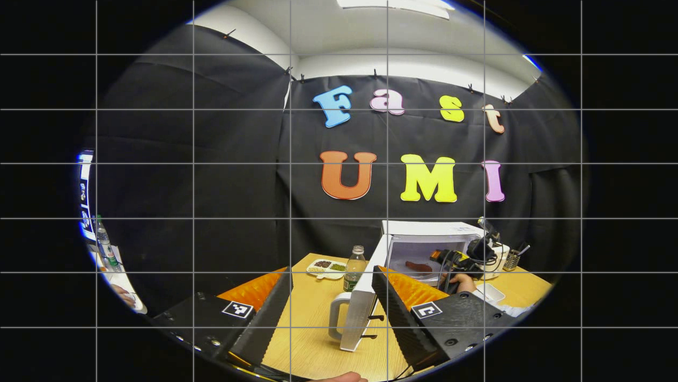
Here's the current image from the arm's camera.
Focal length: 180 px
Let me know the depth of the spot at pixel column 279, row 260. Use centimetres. 85.3
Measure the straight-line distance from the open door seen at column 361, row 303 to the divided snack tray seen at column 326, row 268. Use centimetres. 48.2
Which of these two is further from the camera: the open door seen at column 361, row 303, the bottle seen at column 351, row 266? bottle
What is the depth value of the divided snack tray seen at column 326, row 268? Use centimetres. 60.4
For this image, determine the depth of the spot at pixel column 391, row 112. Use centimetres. 93.0
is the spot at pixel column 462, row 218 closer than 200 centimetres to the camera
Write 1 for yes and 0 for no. 1
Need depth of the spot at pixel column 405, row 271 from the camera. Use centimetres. 54.9
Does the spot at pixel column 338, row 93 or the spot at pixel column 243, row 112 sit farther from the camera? spot at pixel column 338, row 93
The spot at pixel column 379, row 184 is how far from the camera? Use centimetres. 89.0
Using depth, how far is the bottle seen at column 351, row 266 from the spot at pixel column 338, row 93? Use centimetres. 112.1
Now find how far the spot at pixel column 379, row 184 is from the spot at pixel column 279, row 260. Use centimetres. 73.5
